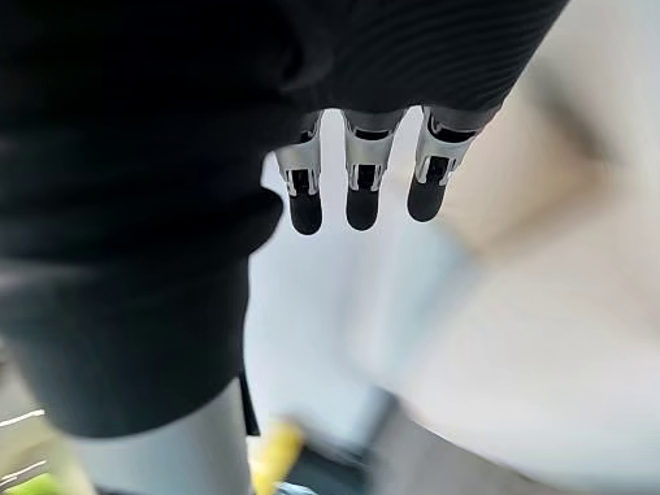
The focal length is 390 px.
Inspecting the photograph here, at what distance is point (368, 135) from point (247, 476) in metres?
0.101

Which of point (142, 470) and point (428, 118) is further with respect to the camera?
point (428, 118)

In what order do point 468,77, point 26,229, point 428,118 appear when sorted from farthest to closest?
point 428,118, point 468,77, point 26,229

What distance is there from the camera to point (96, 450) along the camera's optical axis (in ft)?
0.230

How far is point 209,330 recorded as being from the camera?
6.6 cm

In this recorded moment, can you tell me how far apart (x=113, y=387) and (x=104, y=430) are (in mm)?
10

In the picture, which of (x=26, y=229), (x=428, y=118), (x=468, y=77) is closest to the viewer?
(x=26, y=229)

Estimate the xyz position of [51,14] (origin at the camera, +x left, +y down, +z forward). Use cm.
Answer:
(2.7, -2.3, 3.9)

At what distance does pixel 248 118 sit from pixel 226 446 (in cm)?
6.4

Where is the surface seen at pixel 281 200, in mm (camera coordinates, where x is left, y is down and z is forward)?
(8, -8, 66)

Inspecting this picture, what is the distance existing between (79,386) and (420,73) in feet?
0.247

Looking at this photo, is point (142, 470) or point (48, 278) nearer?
point (48, 278)

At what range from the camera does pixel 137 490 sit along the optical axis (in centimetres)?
7.6

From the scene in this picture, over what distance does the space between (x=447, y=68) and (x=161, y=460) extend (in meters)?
0.088

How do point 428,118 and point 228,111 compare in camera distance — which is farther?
point 428,118

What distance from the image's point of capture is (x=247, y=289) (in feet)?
0.236

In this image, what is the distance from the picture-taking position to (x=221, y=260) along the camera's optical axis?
60 millimetres

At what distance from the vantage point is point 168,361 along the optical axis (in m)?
0.064

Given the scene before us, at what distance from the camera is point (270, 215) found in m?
0.064

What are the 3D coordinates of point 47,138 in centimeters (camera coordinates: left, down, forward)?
(3.1, -1.2, 4.4)

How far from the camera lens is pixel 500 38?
0.206ft

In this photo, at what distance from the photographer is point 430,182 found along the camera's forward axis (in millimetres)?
149
